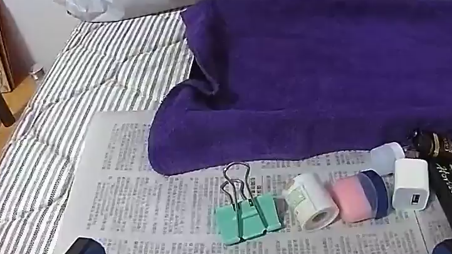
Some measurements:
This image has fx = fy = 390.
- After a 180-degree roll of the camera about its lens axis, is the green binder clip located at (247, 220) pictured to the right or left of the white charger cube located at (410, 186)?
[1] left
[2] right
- 2
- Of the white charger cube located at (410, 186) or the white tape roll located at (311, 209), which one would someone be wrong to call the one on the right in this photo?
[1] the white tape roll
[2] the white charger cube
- 1
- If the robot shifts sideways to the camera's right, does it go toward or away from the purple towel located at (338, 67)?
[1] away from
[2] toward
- 2
